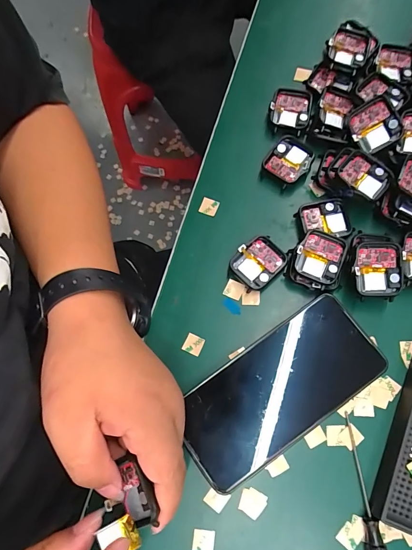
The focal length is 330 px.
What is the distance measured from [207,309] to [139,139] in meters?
1.101

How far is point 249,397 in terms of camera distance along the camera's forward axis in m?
0.243

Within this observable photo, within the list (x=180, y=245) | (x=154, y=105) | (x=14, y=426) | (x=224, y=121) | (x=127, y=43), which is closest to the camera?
(x=14, y=426)

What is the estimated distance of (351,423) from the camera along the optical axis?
9.38 inches

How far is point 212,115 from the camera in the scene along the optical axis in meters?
0.654

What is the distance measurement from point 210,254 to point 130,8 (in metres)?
0.559

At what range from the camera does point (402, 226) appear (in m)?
0.281

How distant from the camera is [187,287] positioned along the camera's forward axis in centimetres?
29.4

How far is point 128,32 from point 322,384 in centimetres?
69.7

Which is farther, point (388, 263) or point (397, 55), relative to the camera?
point (397, 55)

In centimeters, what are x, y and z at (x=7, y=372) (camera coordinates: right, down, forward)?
(-12.8, 6.5, 22.2)

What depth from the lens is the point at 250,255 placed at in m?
0.290

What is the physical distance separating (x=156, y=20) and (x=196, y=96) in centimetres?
12.6

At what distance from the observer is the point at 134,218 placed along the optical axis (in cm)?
114.0

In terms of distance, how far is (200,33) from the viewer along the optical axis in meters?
0.676

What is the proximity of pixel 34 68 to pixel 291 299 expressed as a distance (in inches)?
10.89

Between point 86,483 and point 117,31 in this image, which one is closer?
point 86,483

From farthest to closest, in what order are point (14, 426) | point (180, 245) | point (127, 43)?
point (127, 43) → point (180, 245) → point (14, 426)

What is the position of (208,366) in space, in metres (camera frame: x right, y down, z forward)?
(0.003, 0.077, 0.267)

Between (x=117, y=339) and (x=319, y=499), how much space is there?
0.624 ft

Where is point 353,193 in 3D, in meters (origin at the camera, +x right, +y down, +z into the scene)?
(0.124, -0.065, 0.281)

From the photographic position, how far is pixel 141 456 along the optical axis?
0.608 feet
